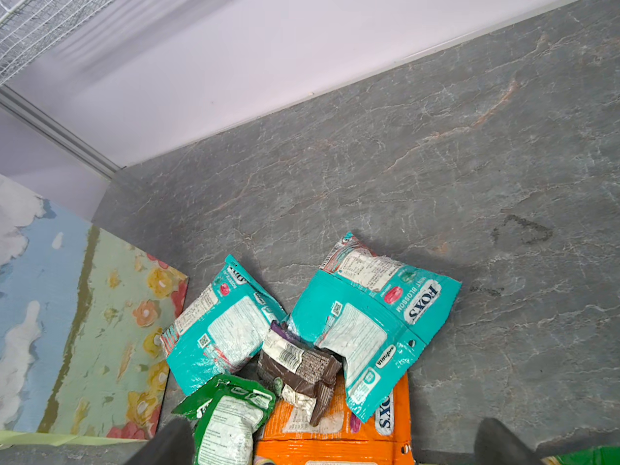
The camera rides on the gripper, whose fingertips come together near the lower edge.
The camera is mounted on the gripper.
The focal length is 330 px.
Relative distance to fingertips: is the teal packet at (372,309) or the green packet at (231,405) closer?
the teal packet
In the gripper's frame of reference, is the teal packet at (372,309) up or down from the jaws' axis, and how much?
down: 8.5 cm
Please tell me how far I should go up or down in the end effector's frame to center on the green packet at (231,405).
down: 18.7 cm
